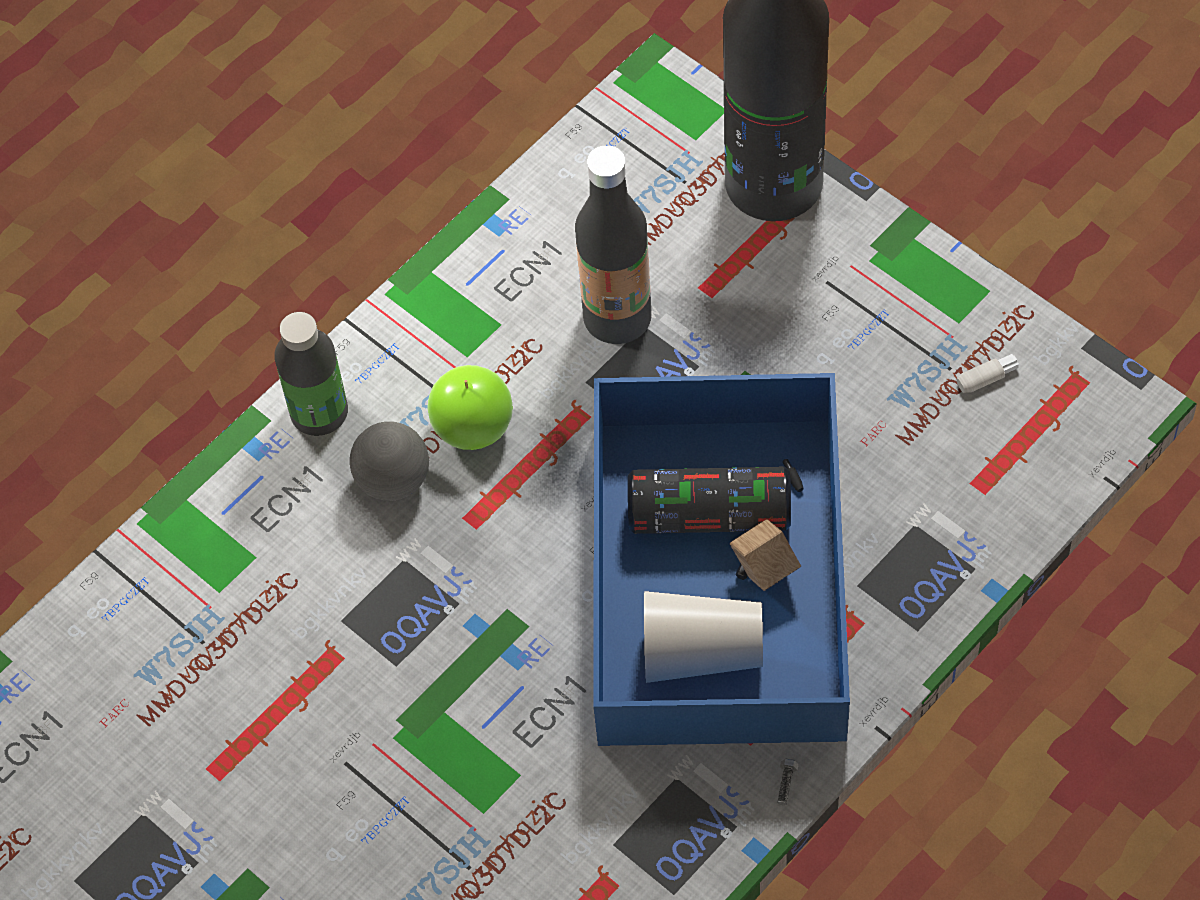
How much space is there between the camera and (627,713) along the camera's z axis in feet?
7.514

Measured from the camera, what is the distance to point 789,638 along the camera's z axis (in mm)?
2381

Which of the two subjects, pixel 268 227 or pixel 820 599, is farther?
pixel 268 227

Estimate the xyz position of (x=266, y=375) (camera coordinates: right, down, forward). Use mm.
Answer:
(-416, -93, 3640)

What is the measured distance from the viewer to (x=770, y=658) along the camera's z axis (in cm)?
237.3

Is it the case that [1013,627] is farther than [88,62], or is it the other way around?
[88,62]

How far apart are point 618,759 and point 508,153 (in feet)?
5.222

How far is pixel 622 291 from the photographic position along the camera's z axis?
2461mm

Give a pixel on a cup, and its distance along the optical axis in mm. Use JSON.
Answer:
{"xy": [700, 636], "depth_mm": 2313}

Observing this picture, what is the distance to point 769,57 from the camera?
2386 mm

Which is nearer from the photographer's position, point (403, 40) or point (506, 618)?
point (506, 618)

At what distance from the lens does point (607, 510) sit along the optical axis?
2.448m

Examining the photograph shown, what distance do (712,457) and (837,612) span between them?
0.188 meters

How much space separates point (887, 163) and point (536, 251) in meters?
1.263

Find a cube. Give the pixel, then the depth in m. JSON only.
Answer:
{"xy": [765, 555], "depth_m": 2.362}

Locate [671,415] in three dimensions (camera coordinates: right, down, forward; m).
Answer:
(0.061, -0.029, 2.473)

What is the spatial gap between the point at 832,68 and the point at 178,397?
961 mm

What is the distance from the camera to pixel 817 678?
2.362 m

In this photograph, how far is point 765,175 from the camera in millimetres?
2529
